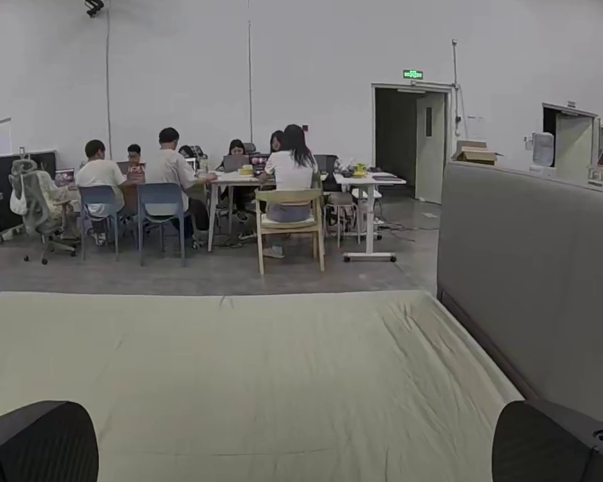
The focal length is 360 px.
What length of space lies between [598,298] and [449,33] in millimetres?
6718

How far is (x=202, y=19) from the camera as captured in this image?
5.165 metres

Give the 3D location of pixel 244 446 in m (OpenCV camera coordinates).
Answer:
(-0.113, 0.412, 0.631)

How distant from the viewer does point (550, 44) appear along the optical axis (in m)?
5.564

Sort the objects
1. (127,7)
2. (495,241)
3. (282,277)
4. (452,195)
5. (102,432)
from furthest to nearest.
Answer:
(127,7)
(282,277)
(452,195)
(495,241)
(102,432)

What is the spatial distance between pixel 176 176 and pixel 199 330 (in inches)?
92.59

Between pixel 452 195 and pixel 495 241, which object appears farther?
pixel 452 195

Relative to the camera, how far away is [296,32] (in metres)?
5.356

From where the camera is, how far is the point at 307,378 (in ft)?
2.797

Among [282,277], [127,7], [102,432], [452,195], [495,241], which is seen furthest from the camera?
[127,7]

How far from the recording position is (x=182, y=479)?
538mm

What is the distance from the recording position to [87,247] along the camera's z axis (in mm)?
3856

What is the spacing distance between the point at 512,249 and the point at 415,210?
212.37 inches

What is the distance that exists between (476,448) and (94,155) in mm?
3848

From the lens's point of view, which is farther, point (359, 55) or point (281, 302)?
point (359, 55)

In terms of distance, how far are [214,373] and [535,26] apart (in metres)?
8.333

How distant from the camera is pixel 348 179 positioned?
316.1 cm

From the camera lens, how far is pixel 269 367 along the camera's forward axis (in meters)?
0.898

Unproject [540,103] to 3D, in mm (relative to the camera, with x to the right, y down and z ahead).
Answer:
(4935, -2816, 5922)

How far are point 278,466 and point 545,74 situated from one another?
27.015 feet

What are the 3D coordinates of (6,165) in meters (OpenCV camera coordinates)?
(-4.396, -1.131, 4.041)

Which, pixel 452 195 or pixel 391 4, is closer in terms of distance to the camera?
pixel 452 195

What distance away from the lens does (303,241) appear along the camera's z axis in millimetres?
4093
